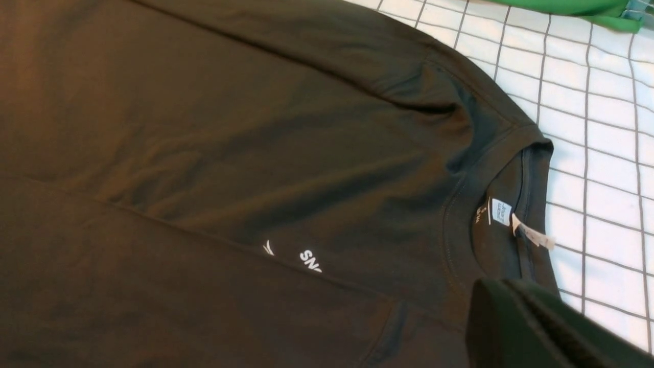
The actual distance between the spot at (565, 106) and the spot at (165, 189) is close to 15 inches.
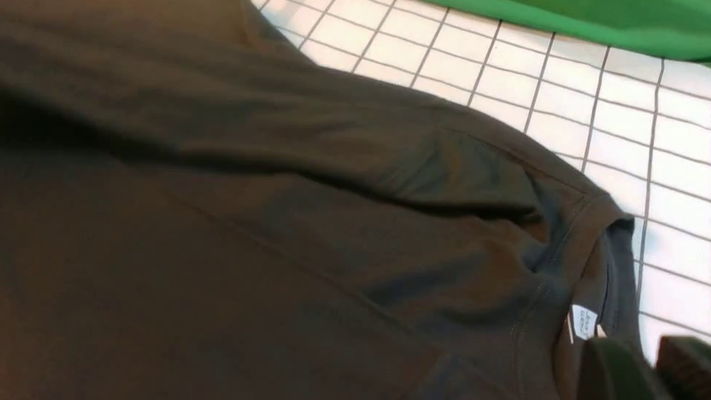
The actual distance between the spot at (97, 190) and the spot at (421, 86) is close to 10 inches.
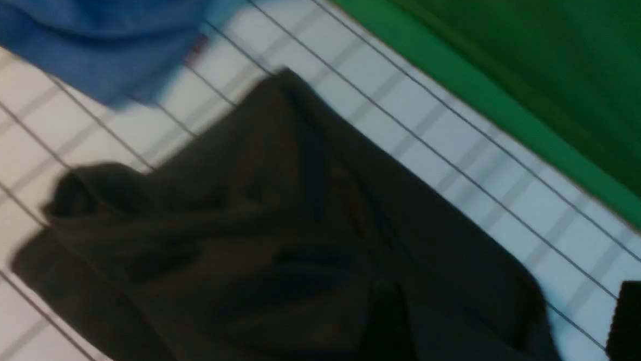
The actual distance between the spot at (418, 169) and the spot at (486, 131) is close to 3 inches.
